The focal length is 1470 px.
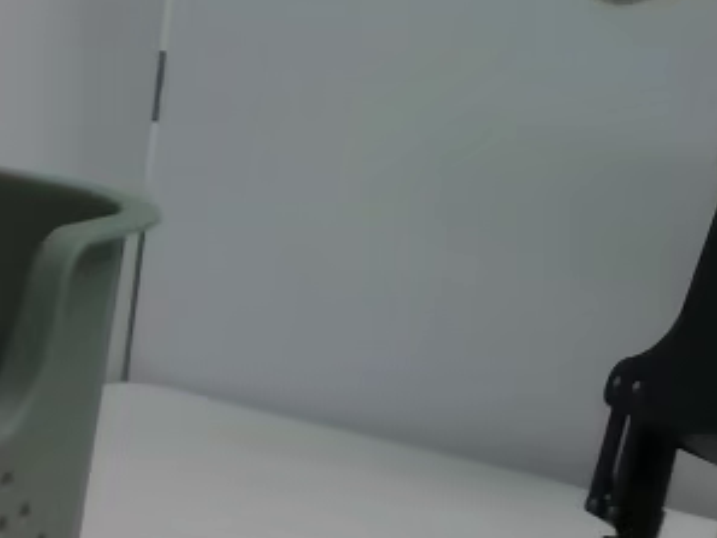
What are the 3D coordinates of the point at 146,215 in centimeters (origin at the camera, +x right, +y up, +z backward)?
(-5.0, 1.3, -34.8)

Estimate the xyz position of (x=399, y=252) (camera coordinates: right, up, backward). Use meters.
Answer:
(0.024, 0.010, -0.876)

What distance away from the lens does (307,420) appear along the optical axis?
35.19 inches

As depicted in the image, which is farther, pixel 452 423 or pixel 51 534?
pixel 452 423

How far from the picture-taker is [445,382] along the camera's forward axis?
88.0 cm

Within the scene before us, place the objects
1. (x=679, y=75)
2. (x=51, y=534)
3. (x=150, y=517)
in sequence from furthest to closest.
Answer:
(x=679, y=75), (x=150, y=517), (x=51, y=534)

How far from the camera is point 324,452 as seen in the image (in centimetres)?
83.7

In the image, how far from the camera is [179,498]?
736 millimetres

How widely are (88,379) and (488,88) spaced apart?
53.6cm

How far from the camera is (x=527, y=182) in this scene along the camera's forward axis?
0.85m

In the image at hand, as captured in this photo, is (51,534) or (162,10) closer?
(51,534)

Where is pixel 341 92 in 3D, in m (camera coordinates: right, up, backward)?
(-0.010, 0.105, -0.870)

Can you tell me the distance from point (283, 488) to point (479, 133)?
23.7cm

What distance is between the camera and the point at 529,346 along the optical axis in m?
0.86

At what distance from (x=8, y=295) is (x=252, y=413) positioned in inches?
19.86

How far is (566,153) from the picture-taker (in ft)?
2.77

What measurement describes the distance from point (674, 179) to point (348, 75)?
0.652 feet

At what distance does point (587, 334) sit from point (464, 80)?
16.4 centimetres

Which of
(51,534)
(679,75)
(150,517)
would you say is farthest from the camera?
(679,75)

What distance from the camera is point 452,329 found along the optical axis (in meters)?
0.88

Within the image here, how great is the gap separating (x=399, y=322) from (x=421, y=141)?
0.360 feet

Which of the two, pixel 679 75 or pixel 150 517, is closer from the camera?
pixel 150 517

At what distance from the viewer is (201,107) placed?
35.15 inches
